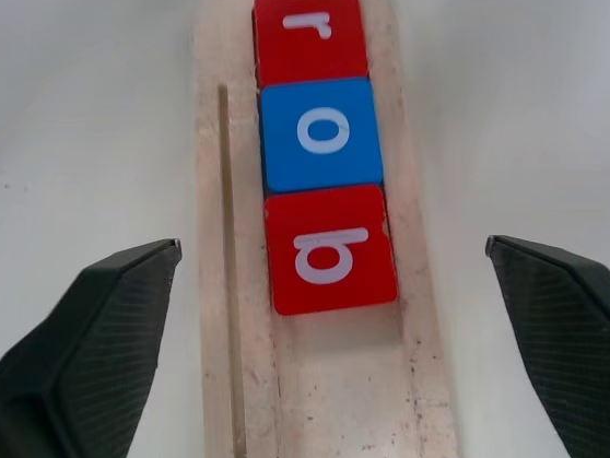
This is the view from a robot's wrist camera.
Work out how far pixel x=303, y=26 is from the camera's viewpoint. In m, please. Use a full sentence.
The camera sees pixel x=303, y=26 at a depth of 0.138 m.
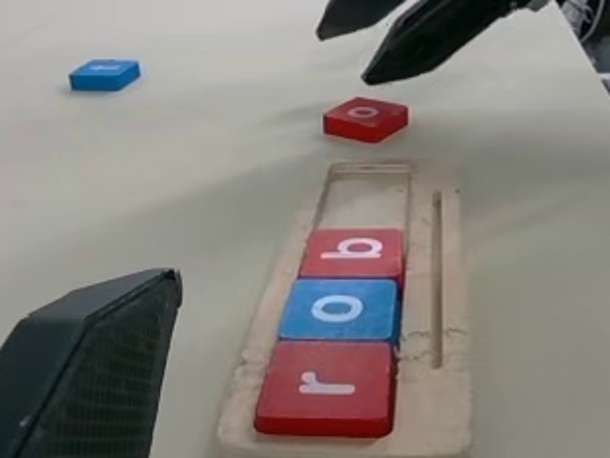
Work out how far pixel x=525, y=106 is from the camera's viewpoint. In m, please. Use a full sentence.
The camera sees pixel x=525, y=106 at a depth of 0.383 m.
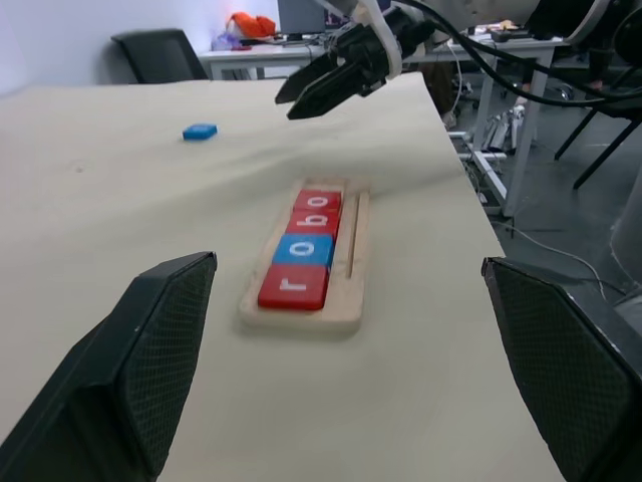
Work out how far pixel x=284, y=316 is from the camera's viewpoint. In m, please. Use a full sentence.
The camera sees pixel x=284, y=316 at a depth of 0.189 m.
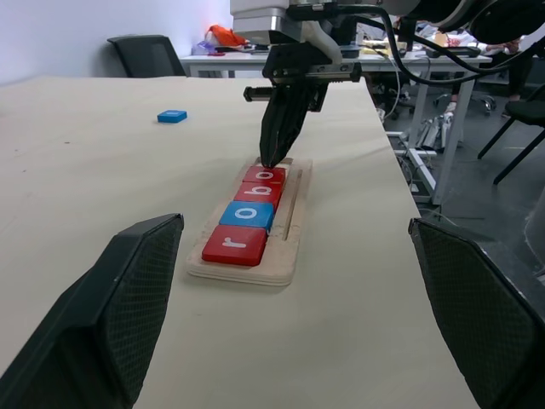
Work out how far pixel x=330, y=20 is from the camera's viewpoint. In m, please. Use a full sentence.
The camera sees pixel x=330, y=20 at a depth of 0.236 m.
